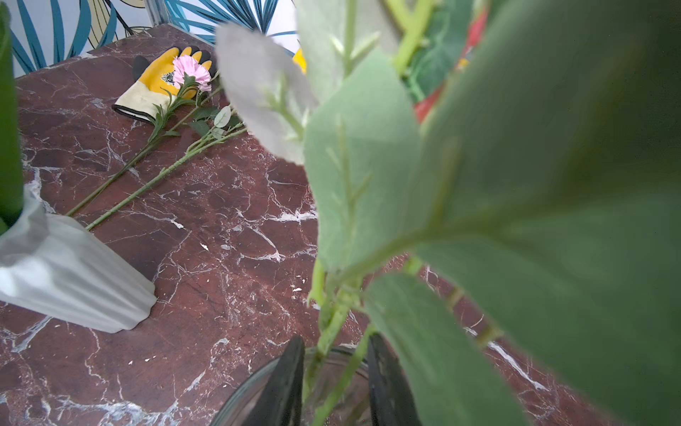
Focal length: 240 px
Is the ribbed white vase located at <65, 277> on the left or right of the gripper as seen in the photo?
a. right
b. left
b.
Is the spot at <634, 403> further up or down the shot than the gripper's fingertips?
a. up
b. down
b.
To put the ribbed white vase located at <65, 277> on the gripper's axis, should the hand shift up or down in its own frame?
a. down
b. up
a.
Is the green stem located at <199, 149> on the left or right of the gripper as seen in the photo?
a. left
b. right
a.
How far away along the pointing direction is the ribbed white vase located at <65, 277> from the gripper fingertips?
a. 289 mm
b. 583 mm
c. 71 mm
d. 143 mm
c.
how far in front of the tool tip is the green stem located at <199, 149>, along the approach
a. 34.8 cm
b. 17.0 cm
a.
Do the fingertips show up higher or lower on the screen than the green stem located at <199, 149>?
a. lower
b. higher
a.
